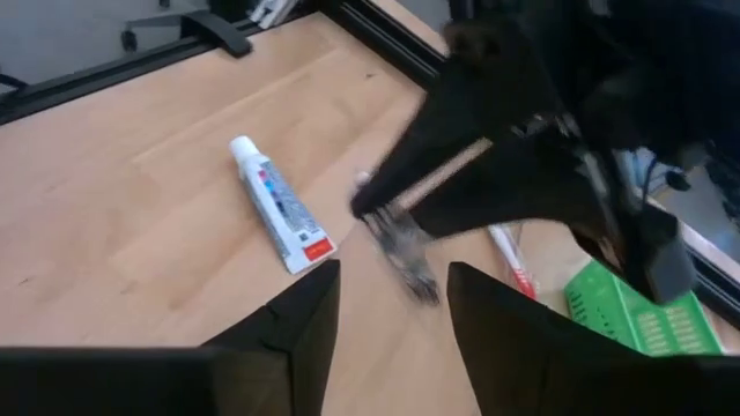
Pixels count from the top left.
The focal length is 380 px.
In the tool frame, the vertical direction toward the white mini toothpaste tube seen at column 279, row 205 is down.
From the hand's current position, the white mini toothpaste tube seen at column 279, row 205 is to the left.
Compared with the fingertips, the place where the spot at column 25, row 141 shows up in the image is higher.
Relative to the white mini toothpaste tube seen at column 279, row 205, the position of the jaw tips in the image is lower.
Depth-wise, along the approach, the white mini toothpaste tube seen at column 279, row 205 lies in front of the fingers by 138 mm.
